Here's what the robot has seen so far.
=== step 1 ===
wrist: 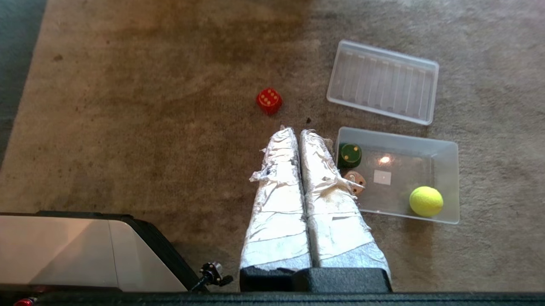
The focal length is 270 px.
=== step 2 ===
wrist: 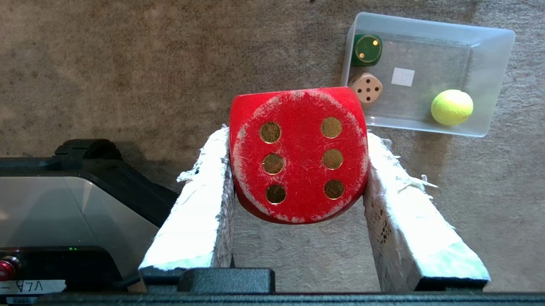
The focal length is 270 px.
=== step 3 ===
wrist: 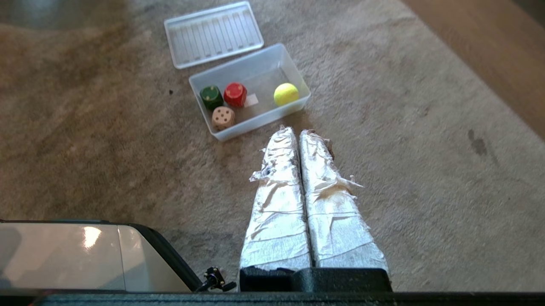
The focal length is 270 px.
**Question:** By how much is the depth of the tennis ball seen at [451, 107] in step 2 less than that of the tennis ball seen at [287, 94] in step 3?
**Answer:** 221 millimeters

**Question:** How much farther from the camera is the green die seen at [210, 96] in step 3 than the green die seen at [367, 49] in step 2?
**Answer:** 235 millimeters

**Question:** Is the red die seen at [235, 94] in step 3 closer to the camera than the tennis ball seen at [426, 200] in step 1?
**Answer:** No

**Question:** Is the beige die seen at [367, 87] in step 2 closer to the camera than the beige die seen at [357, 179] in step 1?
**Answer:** Yes

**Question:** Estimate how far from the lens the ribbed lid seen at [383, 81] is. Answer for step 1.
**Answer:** About 720 millimeters

